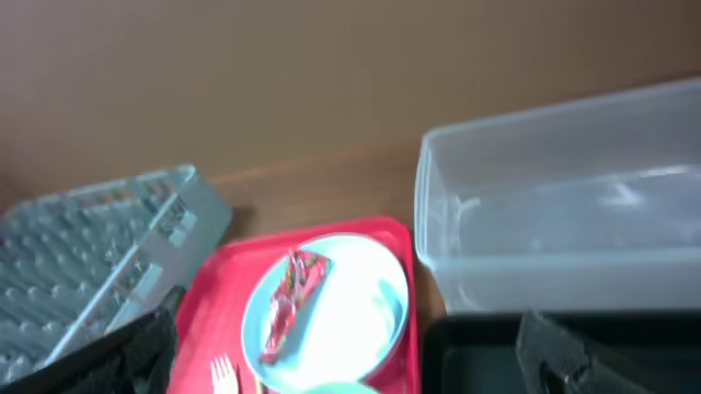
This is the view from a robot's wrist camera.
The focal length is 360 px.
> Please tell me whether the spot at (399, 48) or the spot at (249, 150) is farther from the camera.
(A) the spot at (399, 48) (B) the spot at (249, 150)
(B)
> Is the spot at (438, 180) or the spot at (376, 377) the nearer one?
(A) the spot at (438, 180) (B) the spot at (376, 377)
(B)
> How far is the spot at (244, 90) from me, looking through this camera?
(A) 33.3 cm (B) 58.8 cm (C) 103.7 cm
(B)
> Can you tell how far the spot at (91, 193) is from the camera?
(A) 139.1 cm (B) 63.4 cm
(B)
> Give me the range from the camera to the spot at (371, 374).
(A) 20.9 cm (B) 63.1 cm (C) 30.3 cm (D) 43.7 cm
(C)
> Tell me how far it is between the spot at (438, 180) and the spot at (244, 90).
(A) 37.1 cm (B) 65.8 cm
(A)
